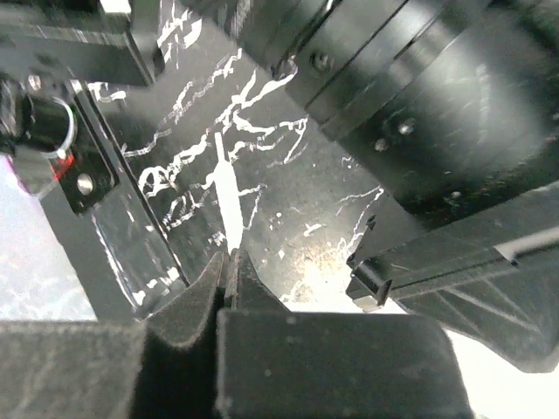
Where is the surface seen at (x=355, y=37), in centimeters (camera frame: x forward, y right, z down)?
(9.0, 1.7, -4.0)

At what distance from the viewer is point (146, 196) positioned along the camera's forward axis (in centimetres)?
38.3

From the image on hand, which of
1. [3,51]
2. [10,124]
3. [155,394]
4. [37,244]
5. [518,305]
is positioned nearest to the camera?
[155,394]

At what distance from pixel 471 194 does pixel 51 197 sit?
1.499 feet

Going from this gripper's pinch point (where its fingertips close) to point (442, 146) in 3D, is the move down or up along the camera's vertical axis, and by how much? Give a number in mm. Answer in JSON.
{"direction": "up", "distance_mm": 35}

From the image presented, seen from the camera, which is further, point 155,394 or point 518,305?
point 518,305

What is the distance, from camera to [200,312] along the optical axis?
8.2 centimetres

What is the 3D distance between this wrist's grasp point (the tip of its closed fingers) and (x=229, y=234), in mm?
205

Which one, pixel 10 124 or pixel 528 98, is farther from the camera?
pixel 10 124

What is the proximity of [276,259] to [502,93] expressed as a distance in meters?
0.263

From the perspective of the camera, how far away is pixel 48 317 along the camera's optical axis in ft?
1.391

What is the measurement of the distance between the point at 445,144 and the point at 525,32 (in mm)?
29

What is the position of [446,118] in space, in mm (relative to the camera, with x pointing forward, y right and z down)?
(92, 39, -21)

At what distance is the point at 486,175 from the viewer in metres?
0.095

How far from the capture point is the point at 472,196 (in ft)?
0.322

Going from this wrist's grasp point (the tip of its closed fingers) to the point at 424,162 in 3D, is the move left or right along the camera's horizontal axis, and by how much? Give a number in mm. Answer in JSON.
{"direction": "right", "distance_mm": 57}

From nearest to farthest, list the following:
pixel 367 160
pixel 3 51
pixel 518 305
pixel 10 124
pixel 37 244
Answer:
pixel 3 51 < pixel 367 160 < pixel 518 305 < pixel 10 124 < pixel 37 244

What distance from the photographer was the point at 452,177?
0.322 feet

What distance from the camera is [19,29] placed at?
78mm

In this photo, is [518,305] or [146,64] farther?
[518,305]

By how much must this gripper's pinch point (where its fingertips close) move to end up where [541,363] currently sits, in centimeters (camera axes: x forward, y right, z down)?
(0.6, 12.1, 4.1)

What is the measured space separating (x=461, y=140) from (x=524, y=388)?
264 millimetres

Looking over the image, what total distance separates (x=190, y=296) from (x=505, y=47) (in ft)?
0.306

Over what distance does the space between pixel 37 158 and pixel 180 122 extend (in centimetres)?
20.5

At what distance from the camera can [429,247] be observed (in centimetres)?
10.5

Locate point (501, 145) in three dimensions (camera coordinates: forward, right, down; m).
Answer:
(0.092, 0.051, -0.015)

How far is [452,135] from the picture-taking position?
9.4 centimetres
